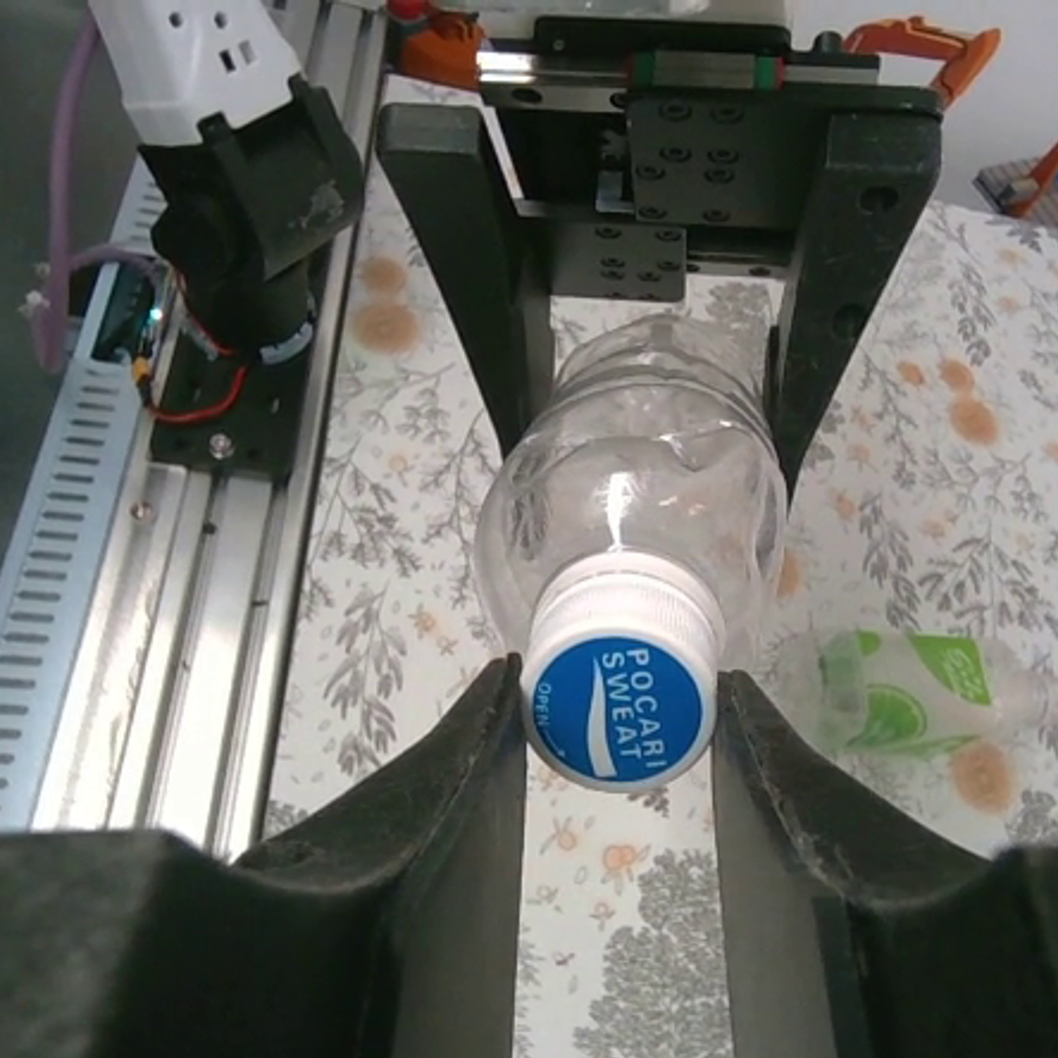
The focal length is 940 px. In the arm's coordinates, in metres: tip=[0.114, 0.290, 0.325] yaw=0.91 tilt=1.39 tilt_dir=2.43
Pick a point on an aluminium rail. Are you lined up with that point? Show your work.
Aluminium rail: at (179, 620)
Going straight down, the gripper lands at: (625, 688)
Gap right in the picture ≈ -0.135 m
Gap up in the picture ≈ 0.142 m
Picture right, in the arm's axes = (cos(yaw), sin(yaw)) = (cos(0.91), sin(0.91)) = (0.614, 0.790)
Picture up, in the arm's axes = (-sin(yaw), cos(yaw)) = (-0.790, 0.614)
Move = gap right × picture right + gap up × picture up = -0.135 × (0.614, 0.790) + 0.142 × (-0.790, 0.614) = (-0.195, -0.019) m
New position = tip + move = (0.114, 0.290) + (-0.195, -0.019) = (-0.081, 0.271) m
Length of the move = √((-0.195)² + (-0.019)²) = 0.196 m
Lined up (within 0.02 m)? 0.196 ≥ 0.02, so no
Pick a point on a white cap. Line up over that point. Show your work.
White cap: at (625, 687)
Going straight down, the gripper lands at: (625, 688)
Gap right in the picture ≈ -0.004 m
Gap up in the picture ≈ -0.006 m
Picture right, in the arm's axes = (cos(yaw), sin(yaw)) = (cos(0.91), sin(0.91)) = (0.614, 0.790)
Picture up, in the arm's axes = (-sin(yaw), cos(yaw)) = (-0.790, 0.614)
Move = gap right × picture right + gap up × picture up = -0.004 × (0.614, 0.790) + (-0.006) × (-0.790, 0.614) = (0.002, -0.007) m
New position = tip + move = (0.114, 0.290) + (0.002, -0.007) = (0.116, 0.283) m
Length of the move = √(0.002² + (-0.007)²) = 0.007 m
Lined up to begin with (within 0.02 m)? 0.007 < 0.02, so yes
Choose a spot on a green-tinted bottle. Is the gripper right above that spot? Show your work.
Green-tinted bottle: at (906, 692)
Going straight down, the gripper lands at: (625, 688)
Gap right in the picture ≈ 0.218 m
Gap up in the picture ≈ 0.122 m
Picture right, in the arm's axes = (cos(yaw), sin(yaw)) = (cos(0.91), sin(0.91)) = (0.614, 0.790)
Picture up, in the arm's axes = (-sin(yaw), cos(yaw)) = (-0.790, 0.614)
Move = gap right × picture right + gap up × picture up = 0.218 × (0.614, 0.790) + 0.122 × (-0.790, 0.614) = (0.037, 0.247) m
New position = tip + move = (0.114, 0.290) + (0.037, 0.247) = (0.151, 0.537) m
Length of the move = √(0.037² + 0.247²) = 0.250 m
Lined up (within 0.02 m)? 0.250 ≥ 0.02, so no
